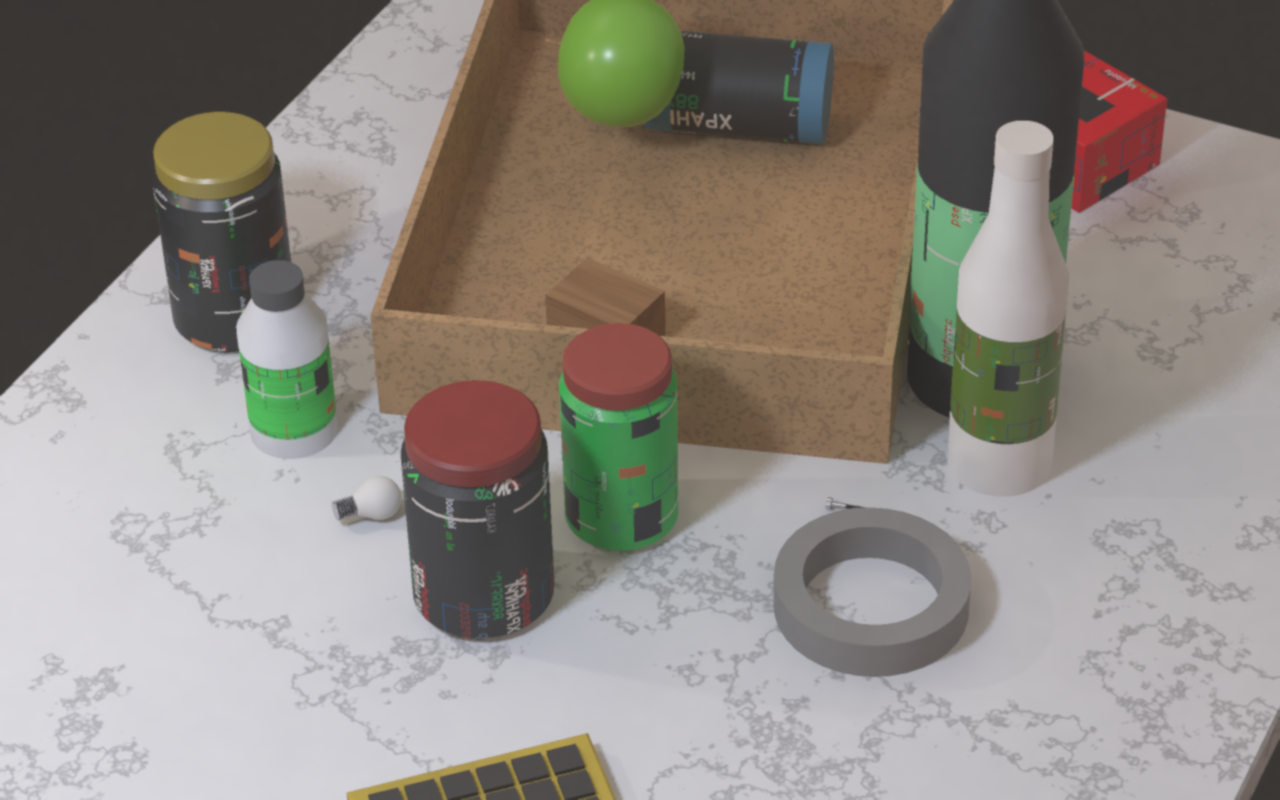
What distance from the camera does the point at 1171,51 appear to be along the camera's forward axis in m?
3.420

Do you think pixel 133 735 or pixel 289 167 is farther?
pixel 289 167

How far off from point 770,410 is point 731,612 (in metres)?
0.136

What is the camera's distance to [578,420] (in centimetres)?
173.4

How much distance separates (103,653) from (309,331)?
0.216 meters

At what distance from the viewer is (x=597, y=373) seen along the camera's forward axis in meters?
1.725

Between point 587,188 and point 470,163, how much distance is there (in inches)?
3.05

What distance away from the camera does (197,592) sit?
1.776m

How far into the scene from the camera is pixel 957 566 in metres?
1.747

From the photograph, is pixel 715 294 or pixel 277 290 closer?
pixel 277 290

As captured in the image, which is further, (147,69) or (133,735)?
(147,69)

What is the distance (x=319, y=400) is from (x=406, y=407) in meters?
0.062

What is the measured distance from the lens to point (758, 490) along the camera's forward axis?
1.831 meters

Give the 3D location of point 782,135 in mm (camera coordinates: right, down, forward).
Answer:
(91, -169, 2050)

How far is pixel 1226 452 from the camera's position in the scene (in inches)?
72.77

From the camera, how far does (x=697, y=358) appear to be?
5.961 ft

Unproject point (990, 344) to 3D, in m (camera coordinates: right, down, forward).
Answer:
(0.192, -0.030, 1.753)
